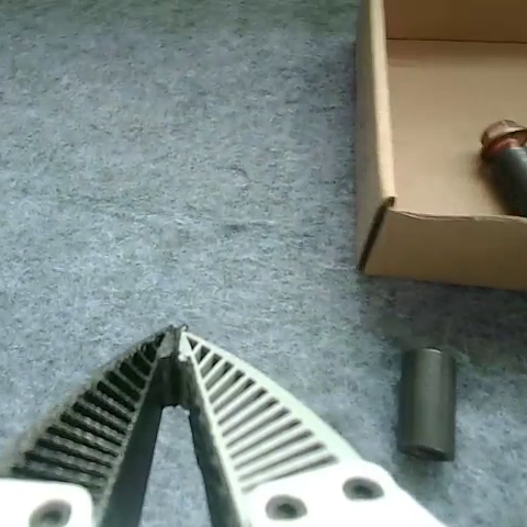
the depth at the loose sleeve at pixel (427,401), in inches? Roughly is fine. 7 in
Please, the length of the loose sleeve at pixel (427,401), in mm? 37 mm
